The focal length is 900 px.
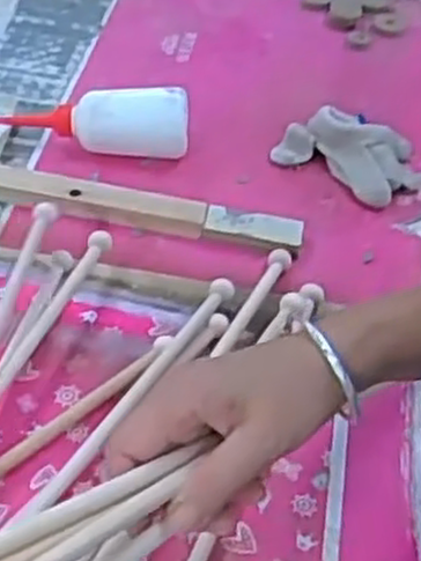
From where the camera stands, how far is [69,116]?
2.631 feet

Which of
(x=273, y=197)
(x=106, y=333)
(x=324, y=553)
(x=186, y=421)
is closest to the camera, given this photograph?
(x=186, y=421)

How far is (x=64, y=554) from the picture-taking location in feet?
1.277

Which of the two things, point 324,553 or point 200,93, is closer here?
point 324,553

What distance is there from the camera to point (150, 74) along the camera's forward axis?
919 millimetres

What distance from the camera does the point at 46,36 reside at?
938mm

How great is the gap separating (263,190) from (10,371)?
0.284 metres

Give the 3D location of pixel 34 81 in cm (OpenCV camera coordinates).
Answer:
(-17.5, -19.7, 88.5)

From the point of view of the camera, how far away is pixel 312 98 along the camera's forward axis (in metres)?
0.889

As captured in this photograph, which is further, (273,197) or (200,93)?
(200,93)

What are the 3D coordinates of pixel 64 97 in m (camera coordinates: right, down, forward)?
(-0.144, -0.180, 0.879)

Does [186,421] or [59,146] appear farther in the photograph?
[59,146]

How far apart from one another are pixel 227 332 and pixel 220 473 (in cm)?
23.7

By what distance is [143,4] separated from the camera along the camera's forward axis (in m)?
0.981

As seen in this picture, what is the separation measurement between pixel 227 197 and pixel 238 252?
0.065 metres

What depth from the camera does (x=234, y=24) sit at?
98.6cm

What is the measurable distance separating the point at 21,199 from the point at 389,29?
1.558 ft

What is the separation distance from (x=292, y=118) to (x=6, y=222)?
0.301 metres

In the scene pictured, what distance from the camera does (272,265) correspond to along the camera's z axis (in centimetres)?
71.2

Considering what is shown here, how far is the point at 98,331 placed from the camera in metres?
0.669

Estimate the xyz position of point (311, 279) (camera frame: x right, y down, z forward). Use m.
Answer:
(0.080, -0.001, 0.716)

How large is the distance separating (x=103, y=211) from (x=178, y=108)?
118 millimetres

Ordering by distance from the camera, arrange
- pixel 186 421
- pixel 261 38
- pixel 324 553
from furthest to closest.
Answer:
pixel 261 38 → pixel 324 553 → pixel 186 421
